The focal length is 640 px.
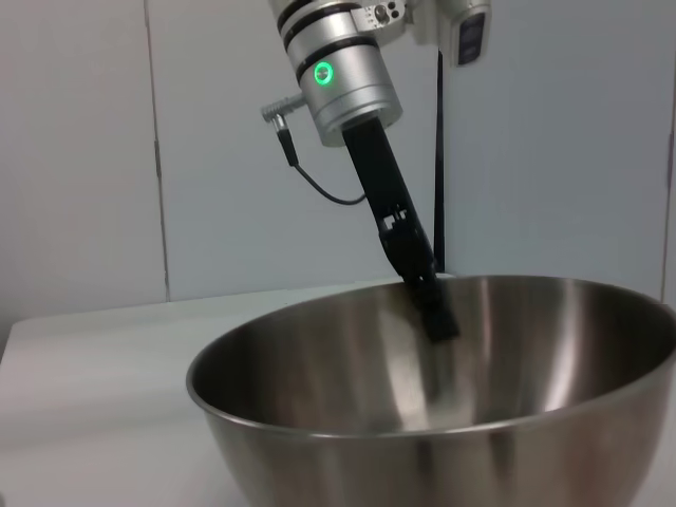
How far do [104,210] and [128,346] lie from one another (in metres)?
0.206

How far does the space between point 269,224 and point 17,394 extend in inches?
15.61

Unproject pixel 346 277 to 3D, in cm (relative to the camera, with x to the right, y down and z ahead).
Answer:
(0.3, 3.1, 90.6)

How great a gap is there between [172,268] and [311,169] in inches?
8.72

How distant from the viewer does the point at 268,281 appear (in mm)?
867

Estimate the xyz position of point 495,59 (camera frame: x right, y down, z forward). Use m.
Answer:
(0.186, -0.242, 0.795)

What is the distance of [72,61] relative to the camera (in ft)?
2.400

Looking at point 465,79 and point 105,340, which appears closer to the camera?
point 105,340

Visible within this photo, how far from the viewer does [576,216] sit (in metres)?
0.705

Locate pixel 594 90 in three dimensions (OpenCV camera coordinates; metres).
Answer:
(0.254, -0.169, 0.660)

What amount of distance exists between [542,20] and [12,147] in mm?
608

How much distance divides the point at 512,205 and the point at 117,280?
1.637ft

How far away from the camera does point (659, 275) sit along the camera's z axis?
61.7 centimetres

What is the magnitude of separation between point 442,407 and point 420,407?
1.3cm

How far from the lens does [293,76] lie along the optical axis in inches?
32.22

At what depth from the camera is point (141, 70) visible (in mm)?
759

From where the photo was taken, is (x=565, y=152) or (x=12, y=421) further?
(x=565, y=152)

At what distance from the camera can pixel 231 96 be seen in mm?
799

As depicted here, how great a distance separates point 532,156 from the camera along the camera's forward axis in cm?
75.5

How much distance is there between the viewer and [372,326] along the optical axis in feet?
1.320

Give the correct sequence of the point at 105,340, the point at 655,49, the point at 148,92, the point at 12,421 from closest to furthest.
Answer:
the point at 12,421 < the point at 655,49 < the point at 105,340 < the point at 148,92

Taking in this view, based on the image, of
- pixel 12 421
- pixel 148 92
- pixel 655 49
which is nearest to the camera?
pixel 12 421

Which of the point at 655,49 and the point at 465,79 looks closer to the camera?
the point at 655,49
